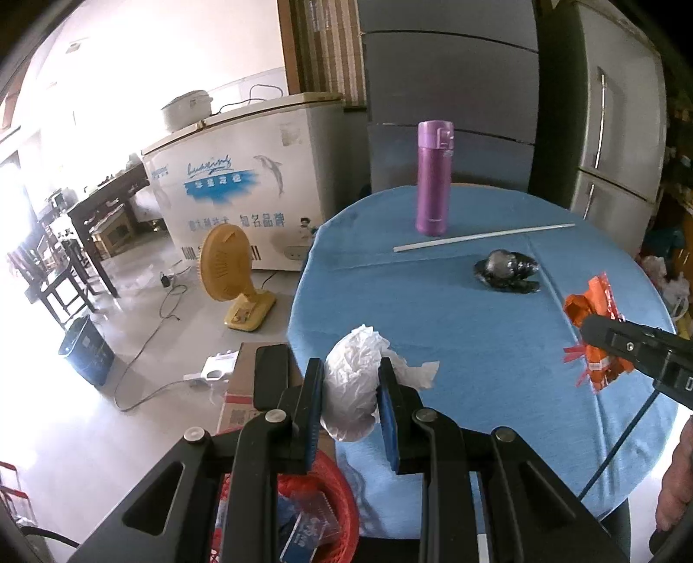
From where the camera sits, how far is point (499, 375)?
0.267 meters

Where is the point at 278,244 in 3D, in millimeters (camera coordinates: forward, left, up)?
(1272, 335, 258)

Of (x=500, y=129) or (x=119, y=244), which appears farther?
(x=119, y=244)

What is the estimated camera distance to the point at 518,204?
613mm

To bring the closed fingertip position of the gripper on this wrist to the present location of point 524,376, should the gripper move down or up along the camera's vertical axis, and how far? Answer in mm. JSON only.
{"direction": "down", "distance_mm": 61}

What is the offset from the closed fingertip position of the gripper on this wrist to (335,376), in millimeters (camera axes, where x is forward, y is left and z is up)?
(-26, 4, 3)

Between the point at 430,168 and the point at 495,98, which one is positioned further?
the point at 495,98

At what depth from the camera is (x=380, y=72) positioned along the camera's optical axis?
0.615 meters

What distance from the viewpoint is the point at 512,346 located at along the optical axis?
0.293m

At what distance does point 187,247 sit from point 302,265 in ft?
2.565

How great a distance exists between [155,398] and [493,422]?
1.270m

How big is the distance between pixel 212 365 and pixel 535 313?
0.898 meters

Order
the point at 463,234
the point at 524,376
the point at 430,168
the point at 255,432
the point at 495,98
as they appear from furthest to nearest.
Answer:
the point at 495,98, the point at 463,234, the point at 430,168, the point at 524,376, the point at 255,432

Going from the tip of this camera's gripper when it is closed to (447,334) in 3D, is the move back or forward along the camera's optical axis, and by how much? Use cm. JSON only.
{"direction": "forward", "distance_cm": 18.9}

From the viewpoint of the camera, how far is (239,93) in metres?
1.271

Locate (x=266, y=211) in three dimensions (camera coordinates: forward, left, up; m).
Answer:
(1.151, 0.370, 0.394)

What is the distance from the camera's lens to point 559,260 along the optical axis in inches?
16.38

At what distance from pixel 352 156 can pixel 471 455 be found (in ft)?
5.328

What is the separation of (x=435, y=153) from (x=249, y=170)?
91.0 centimetres

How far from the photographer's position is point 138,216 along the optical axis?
2247 millimetres

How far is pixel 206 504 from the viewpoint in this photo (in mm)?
47

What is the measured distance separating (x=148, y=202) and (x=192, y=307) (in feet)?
5.759

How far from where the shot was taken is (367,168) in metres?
1.468

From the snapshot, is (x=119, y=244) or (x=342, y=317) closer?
(x=342, y=317)

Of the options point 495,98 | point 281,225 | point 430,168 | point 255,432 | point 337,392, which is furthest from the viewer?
point 281,225

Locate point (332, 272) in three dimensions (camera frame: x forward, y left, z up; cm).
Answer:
(42.7, 2.1, 3.9)

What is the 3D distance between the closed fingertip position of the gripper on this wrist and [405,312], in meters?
0.239
